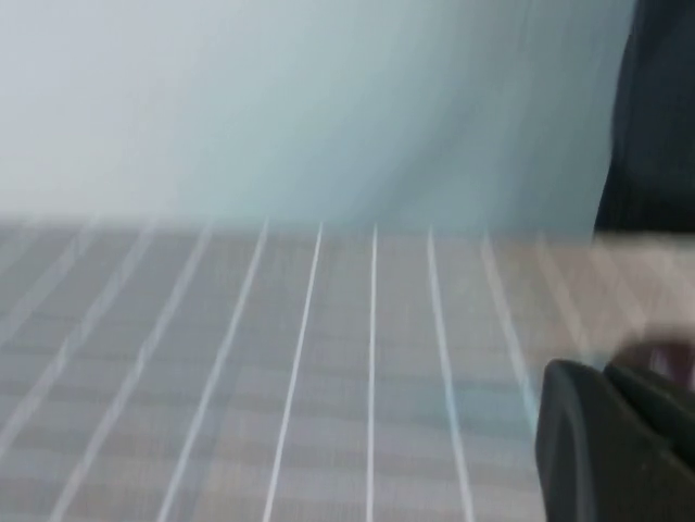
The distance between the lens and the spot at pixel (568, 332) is 0.42 m.
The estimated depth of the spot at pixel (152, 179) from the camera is 0.56 m.
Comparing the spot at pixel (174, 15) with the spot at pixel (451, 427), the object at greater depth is the spot at pixel (174, 15).
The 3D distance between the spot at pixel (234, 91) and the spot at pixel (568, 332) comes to 0.31 m.
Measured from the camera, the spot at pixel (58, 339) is 0.43 m away.
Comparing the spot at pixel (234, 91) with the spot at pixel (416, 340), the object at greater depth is the spot at pixel (234, 91).
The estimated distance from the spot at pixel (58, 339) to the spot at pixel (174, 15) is 0.25 m.
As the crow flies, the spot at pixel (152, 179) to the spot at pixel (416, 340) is 0.28 m.
